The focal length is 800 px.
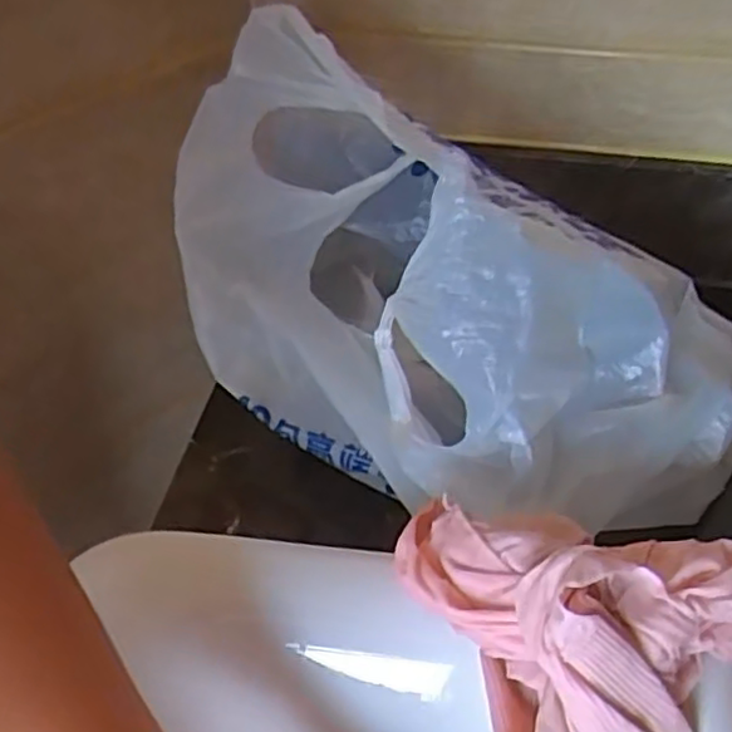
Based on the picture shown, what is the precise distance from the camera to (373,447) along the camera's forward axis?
17.82 inches

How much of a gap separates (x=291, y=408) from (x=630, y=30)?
0.385 metres

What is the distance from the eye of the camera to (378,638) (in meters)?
0.377

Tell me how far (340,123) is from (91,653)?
37.1cm

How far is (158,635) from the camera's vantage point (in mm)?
369

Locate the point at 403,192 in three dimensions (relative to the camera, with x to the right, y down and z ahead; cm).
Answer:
(2.7, -12.5, 58.6)

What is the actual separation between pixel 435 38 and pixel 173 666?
487 millimetres

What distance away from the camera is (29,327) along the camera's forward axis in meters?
0.683

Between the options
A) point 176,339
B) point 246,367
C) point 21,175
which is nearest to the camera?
point 246,367

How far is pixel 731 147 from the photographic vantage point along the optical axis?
0.616 meters

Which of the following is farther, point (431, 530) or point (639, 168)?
point (639, 168)

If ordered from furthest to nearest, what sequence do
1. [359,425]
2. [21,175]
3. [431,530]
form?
[21,175] → [359,425] → [431,530]

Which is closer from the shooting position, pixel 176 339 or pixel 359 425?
pixel 359 425

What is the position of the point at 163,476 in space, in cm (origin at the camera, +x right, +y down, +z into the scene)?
(-18.9, 10.4, 75.5)

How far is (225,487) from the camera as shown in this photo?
1.841 ft

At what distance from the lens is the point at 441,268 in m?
0.354

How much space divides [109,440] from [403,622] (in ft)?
1.472

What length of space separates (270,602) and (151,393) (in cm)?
37.7

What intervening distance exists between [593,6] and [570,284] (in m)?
0.304

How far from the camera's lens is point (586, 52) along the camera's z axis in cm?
60.9

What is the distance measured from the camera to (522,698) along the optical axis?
1.040ft

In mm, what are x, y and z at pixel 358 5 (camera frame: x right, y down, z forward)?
(-6, -295, 673)

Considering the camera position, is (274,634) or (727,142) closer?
(274,634)
